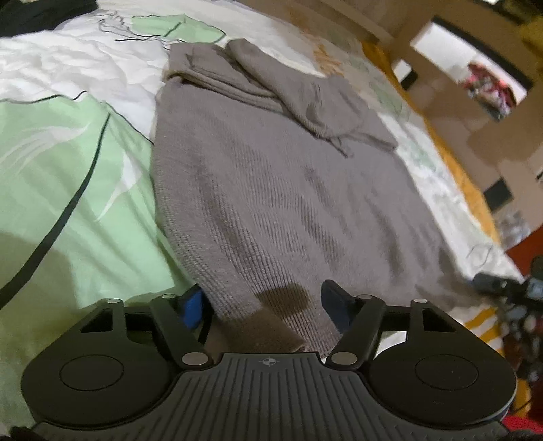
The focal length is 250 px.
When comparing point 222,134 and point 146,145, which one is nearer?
point 146,145

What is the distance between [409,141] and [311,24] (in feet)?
2.514

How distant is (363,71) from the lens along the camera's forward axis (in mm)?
755

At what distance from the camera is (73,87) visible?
0.154 m

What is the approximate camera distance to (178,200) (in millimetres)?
152

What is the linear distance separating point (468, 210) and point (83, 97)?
0.742 metres

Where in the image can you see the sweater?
(292, 210)

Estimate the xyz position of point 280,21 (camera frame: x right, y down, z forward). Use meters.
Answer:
(0.044, -0.712, 0.658)

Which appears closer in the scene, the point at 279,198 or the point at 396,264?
the point at 279,198

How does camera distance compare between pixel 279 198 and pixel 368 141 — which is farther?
pixel 368 141

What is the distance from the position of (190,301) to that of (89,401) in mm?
69

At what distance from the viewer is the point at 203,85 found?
25.8 cm

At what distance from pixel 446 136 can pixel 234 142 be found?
3.116 ft

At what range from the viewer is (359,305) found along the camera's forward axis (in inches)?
3.82

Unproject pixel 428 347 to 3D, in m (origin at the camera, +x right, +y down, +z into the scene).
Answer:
(0.047, 0.036, 0.057)

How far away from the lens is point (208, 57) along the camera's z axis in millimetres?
286

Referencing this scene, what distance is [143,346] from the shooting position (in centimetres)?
6.1

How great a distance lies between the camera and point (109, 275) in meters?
0.106
